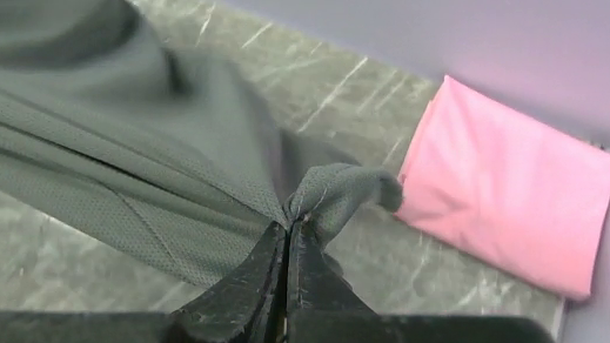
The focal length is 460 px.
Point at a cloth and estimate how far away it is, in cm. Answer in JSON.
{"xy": [511, 190], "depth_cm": 57.0}
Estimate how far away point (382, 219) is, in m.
0.571
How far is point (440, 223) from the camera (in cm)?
55.7
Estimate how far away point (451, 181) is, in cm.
56.2
